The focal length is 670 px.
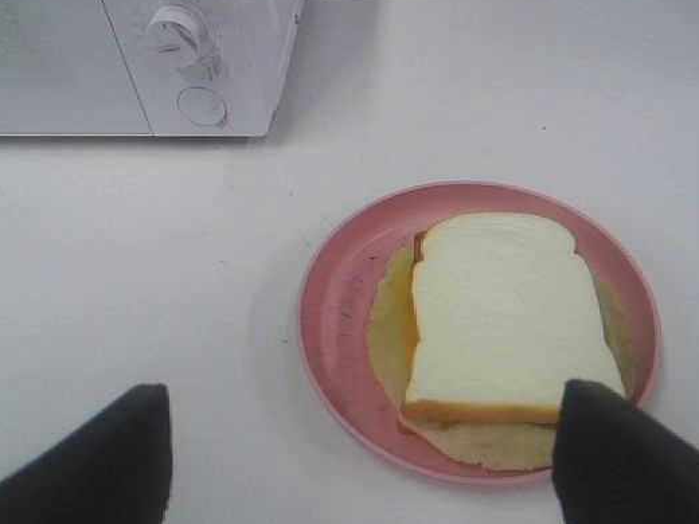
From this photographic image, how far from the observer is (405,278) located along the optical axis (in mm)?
401

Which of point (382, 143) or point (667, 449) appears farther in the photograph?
point (382, 143)

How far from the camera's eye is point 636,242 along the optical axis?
453 millimetres

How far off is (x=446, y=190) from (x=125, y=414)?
1.231 feet

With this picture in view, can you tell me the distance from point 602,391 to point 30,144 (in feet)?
1.842

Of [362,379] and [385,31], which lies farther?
[385,31]

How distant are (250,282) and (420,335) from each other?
0.145 metres

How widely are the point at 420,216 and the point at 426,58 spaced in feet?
0.705

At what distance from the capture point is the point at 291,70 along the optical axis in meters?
0.610

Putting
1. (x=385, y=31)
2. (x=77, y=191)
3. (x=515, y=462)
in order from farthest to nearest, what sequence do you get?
(x=385, y=31)
(x=77, y=191)
(x=515, y=462)

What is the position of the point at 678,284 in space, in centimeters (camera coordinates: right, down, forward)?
(21.0, 1.4, 42.9)

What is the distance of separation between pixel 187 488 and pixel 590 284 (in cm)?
24.8

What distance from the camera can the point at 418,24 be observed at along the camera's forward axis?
0.645 m

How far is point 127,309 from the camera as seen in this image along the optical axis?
447mm

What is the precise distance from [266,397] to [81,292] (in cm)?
15.7

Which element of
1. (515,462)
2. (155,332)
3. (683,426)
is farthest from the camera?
(155,332)

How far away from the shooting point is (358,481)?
0.360m

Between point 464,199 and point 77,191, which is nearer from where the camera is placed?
point 464,199

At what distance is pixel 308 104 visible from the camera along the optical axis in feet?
1.892

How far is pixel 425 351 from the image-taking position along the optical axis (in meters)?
0.348

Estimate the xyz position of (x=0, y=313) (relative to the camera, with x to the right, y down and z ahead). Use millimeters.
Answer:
(-230, 34, 453)

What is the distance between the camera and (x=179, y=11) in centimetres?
44.4

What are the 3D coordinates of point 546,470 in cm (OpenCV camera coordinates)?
(9.7, 10.3, 33.2)
